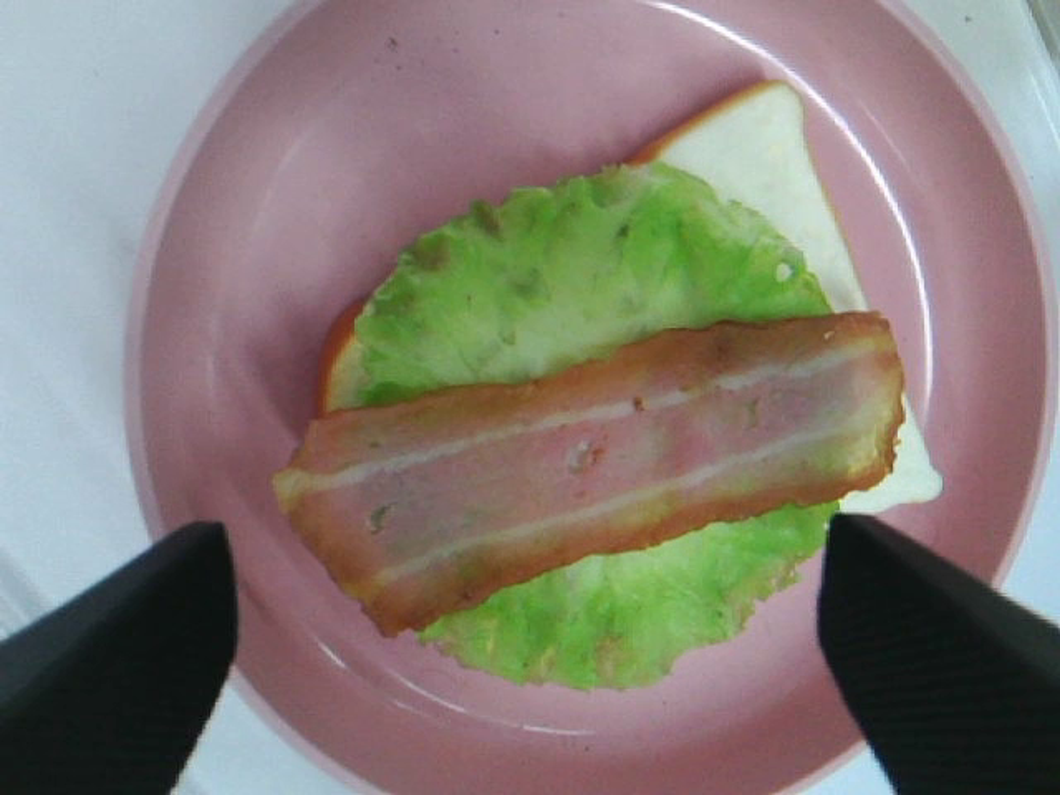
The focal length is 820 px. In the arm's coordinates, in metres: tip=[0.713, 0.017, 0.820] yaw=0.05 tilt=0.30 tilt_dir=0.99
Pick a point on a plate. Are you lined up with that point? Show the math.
Plate: at (373, 115)
Going straight down, the gripper lands at: (479, 486)
Gap right in the picture ≈ -0.021 m
Gap up in the picture ≈ 0.077 m
Picture right, in the arm's axes = (cos(yaw), sin(yaw)) = (cos(0.05), sin(0.05)) = (0.999, 0.050)
Picture up, in the arm's axes = (-sin(yaw), cos(yaw)) = (-0.050, 0.999)
Move = gap right × picture right + gap up × picture up = -0.021 × (0.999, 0.050) + 0.077 × (-0.050, 0.999) = (-0.025, 0.076) m
Target = tip + move = (0.713, 0.017) + (-0.025, 0.076) = (0.688, 0.093) m
Distance to move = √((-0.025)² + 0.076²) = 0.080 m
Lined up (within 0.02 m)? 0.080 ≥ 0.02, so no
